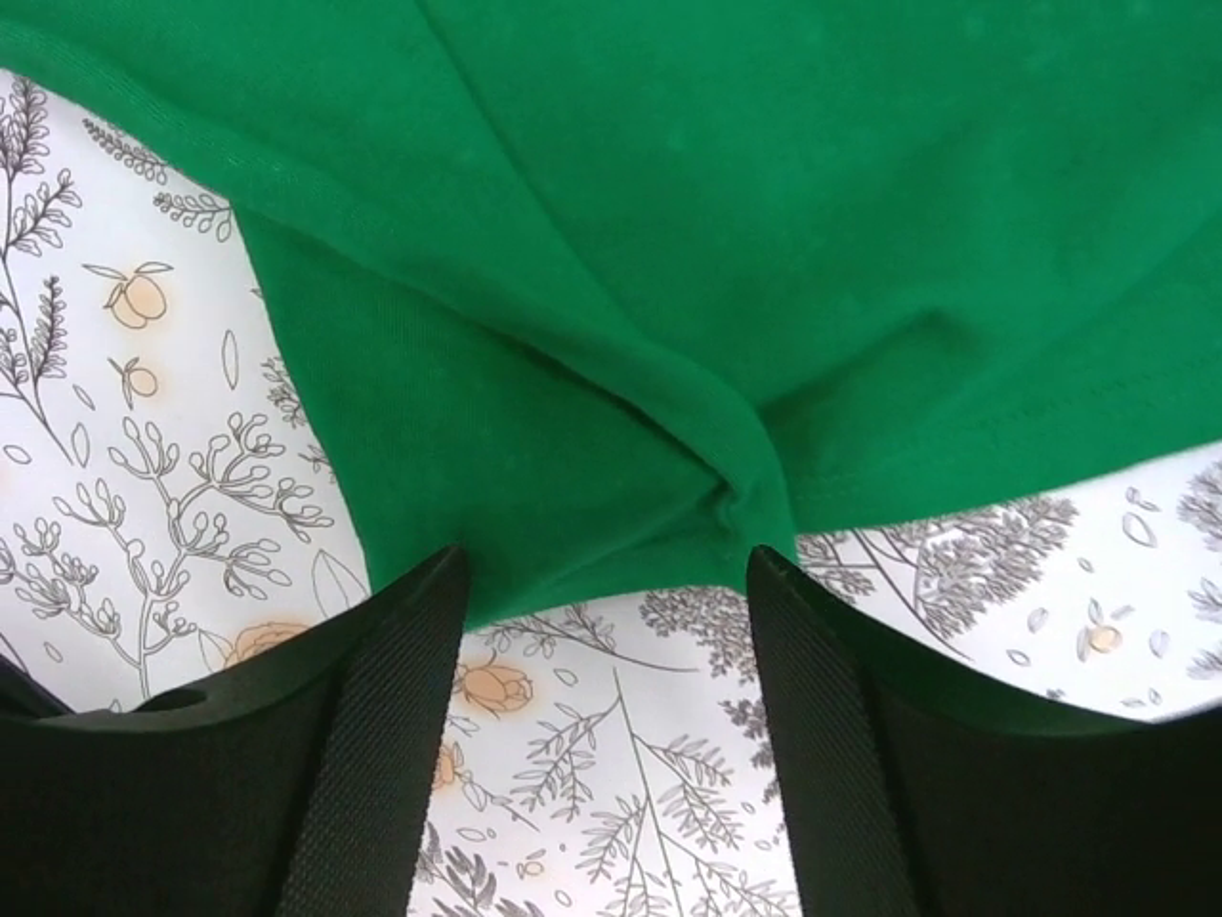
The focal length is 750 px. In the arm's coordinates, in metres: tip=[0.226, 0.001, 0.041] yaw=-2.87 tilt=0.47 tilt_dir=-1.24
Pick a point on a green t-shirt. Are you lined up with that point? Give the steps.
Green t-shirt: at (652, 287)
Spot straight below the gripper: (608, 525)
Error right in the picture ≈ 0.010 m
Error up in the picture ≈ 0.049 m
Picture right, in the arm's axes = (cos(yaw), sin(yaw)) = (cos(-2.87), sin(-2.87)) = (-0.963, -0.268)
Picture up, in the arm's axes = (-sin(yaw), cos(yaw)) = (0.268, -0.963)
Move = error right * picture right + error up * picture up = 0.010 * (-0.963, -0.268) + 0.049 * (0.268, -0.963) = (0.004, -0.050) m
New position = tip + move = (0.226, 0.001) + (0.004, -0.050) = (0.230, -0.049) m
Length of the move = sqrt(0.004^2 + (-0.050)^2) = 0.050 m
Lined up (within 0.02 m)? 0.050 >= 0.02, so no
